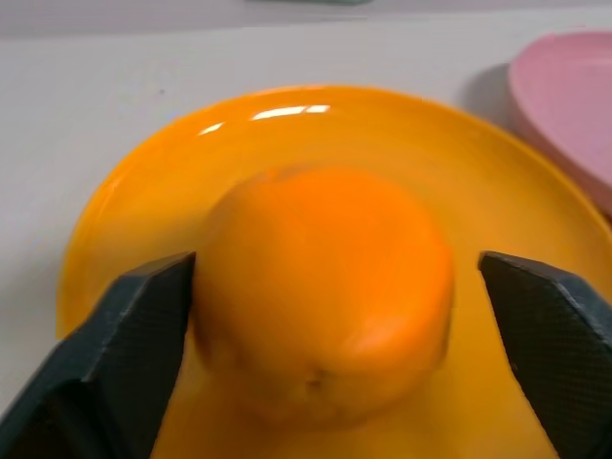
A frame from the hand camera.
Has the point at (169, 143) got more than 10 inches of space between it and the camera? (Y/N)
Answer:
N
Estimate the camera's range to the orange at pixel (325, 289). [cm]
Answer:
Roughly 7.5 centimeters.
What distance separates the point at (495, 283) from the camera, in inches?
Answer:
The point at (495, 283) sits about 3.7 inches away.
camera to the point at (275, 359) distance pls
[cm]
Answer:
Approximately 7.3 centimeters.
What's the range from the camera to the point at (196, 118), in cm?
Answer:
It's 18.7 centimeters away.
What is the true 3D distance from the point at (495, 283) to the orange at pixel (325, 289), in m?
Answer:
Somewhere around 0.046 meters.
